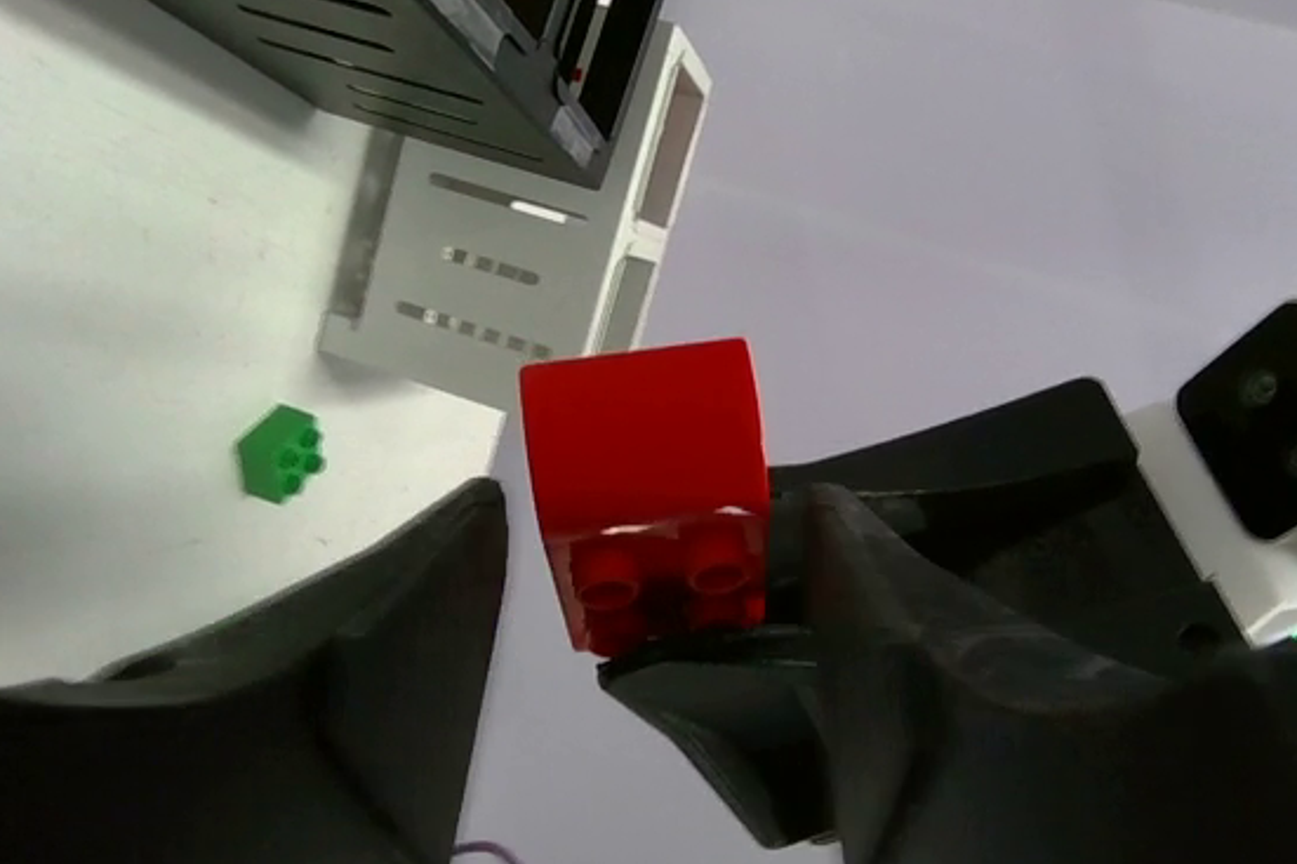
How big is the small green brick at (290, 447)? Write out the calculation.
Physical size ≈ 4.3 cm
Opposite edges: (243, 488), (316, 425)
Size in pixels = √((316 − 243)² + (488 − 425)²) = 96 px
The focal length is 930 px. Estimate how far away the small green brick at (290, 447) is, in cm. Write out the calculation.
Depth = focal length × physical size / size in pixels = 930 × 4.3 / 96 = 41.7 cm
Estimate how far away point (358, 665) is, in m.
0.086
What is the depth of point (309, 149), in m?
0.392
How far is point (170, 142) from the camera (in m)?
0.316
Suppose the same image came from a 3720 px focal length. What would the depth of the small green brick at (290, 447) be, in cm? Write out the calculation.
Depth = focal length × physical size / size in pixels = 3720 × 4.3 / 96 = 166.6 cm
